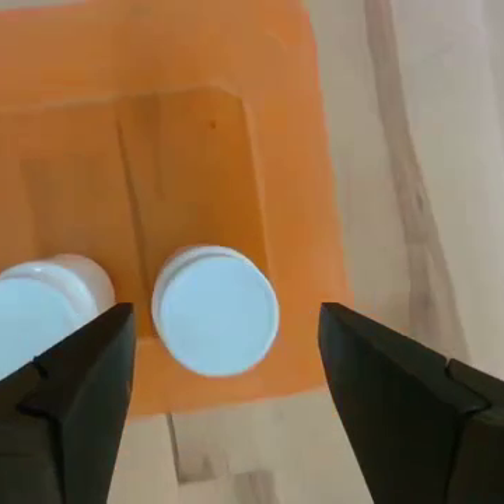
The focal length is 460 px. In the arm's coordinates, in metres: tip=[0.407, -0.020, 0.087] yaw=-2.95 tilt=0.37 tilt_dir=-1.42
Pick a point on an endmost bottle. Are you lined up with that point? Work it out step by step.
Endmost bottle: at (216, 308)
Spot straight below the gripper: (231, 317)
Offset right in the image ≈ -0.004 m
Offset up in the image ≈ 0.003 m
Image right, in the arm's axes = (cos(yaw), sin(yaw)) = (cos(-2.95), sin(-2.95)) = (-0.982, -0.190)
Image up, in the arm's axes = (-sin(yaw), cos(yaw)) = (0.190, -0.982)
Move = offset right × image right + offset up × image up = -0.004 × (-0.982, -0.190) + 0.003 × (0.190, -0.982) = (0.004, -0.002) m
Target = tip + move = (0.407, -0.020) + (0.004, -0.002) = (0.411, -0.022) m
Length of the move = √(0.004² + (-0.002)²) = 0.004 m
Lined up (within 0.02 m)? 0.004 < 0.02, so yes
